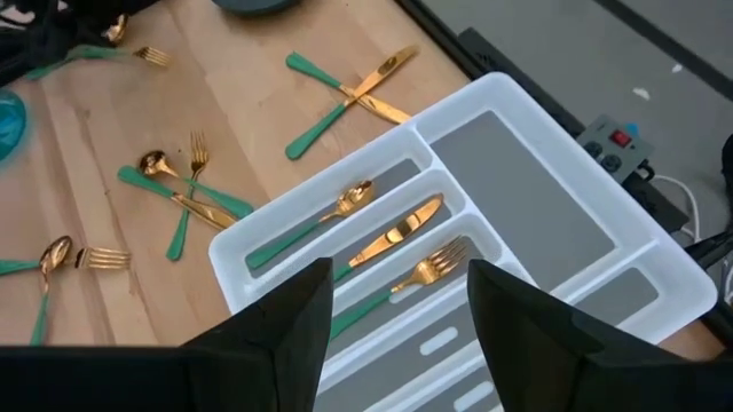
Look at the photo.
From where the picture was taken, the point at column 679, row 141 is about 130.9 cm away.
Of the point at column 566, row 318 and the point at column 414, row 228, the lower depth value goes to the point at column 566, row 318.
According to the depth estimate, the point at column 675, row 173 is 127.0 cm from the camera.
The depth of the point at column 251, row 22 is 58.1 cm.
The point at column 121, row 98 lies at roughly 56.2 cm from the camera.
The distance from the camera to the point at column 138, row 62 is 58.5 cm.
